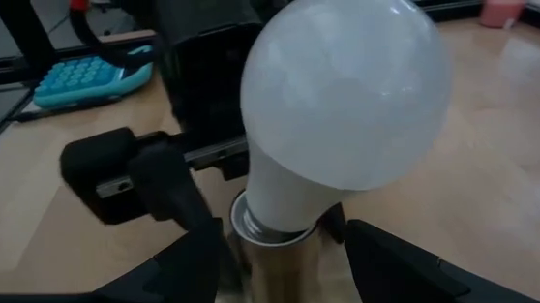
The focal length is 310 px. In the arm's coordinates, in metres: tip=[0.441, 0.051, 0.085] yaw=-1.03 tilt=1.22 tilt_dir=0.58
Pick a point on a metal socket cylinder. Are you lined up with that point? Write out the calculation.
Metal socket cylinder: at (280, 253)
Going straight down, the gripper lands at: (283, 228)
Offset right in the image ≈ -0.003 m
Offset up in the image ≈ 0.013 m (measured in the arm's xy plane; from this camera angle, the point appears below the landing spot)
Image right, in the arm's axes = (cos(yaw), sin(yaw)) = (cos(-1.03), sin(-1.03)) = (0.515, -0.857)
Image up, in the arm's axes = (-sin(yaw), cos(yaw)) = (0.857, 0.515)
Move = offset right · image right + offset up · image up = -0.003 · (0.515, -0.857) + 0.013 · (0.857, 0.515) = (0.010, 0.009) m
Target = tip + move = (0.441, 0.051) + (0.010, 0.009) = (0.451, 0.060) m
Length of the move = √(0.010² + 0.009²) = 0.013 m
Lined up (within 0.02 m)? 0.013 < 0.02, so yes
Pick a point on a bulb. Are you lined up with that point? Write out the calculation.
Bulb: at (344, 98)
Going straight down, the gripper lands at: (283, 228)
Offset right in the image ≈ 0.017 m
Offset up in the image ≈ -0.002 m
Image right, in the arm's axes = (cos(yaw), sin(yaw)) = (cos(-1.03), sin(-1.03)) = (0.515, -0.857)
Image up, in the arm's axes = (-sin(yaw), cos(yaw)) = (0.857, 0.515)
Move = offset right · image right + offset up · image up = 0.017 · (0.515, -0.857) + (-0.002) · (0.857, 0.515) = (0.007, -0.016) m
Target = tip + move = (0.441, 0.051) + (0.007, -0.016) = (0.448, 0.035) m
Length of the move = √(0.007² + (-0.016)²) = 0.017 m
Lined up (within 0.02 m)? 0.017 < 0.02, so yes
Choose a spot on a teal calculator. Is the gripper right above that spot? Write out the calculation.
Teal calculator: at (83, 80)
Going straight down, the gripper lands at: (283, 228)
Offset right in the image ≈ -0.237 m
Offset up in the image ≈ 0.312 m
Image right, in the arm's axes = (cos(yaw), sin(yaw)) = (cos(-1.03), sin(-1.03)) = (0.515, -0.857)
Image up, in the arm's axes = (-sin(yaw), cos(yaw)) = (0.857, 0.515)
Move = offset right · image right + offset up · image up = -0.237 · (0.515, -0.857) + 0.312 · (0.857, 0.515) = (0.145, 0.364) m
Target = tip + move = (0.441, 0.051) + (0.145, 0.364) = (0.586, 0.415) m
Length of the move = √(0.145² + 0.364²) = 0.392 m
Lined up (within 0.02 m)? 0.392 ≥ 0.02, so no
